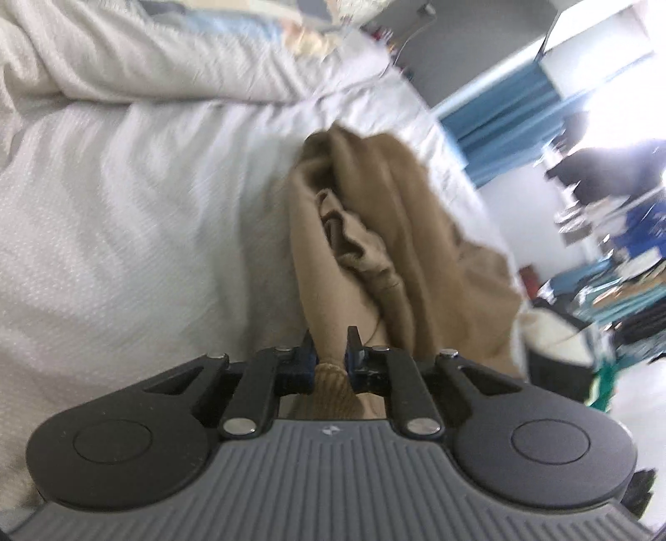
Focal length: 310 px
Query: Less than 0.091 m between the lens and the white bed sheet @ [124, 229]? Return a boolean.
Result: false
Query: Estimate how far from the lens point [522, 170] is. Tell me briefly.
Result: Around 1.972 m.
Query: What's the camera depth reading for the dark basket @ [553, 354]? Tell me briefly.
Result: About 0.691 m from the camera.
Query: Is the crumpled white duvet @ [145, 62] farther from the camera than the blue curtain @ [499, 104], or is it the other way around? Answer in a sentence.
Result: The blue curtain is further.
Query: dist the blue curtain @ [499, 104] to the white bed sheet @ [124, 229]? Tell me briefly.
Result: Around 2.384 m, point to point.
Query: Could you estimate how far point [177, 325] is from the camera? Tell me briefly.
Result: Around 0.225 m.
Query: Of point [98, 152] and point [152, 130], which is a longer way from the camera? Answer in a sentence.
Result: That would be point [152, 130].
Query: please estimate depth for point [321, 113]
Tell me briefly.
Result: Roughly 0.526 m.
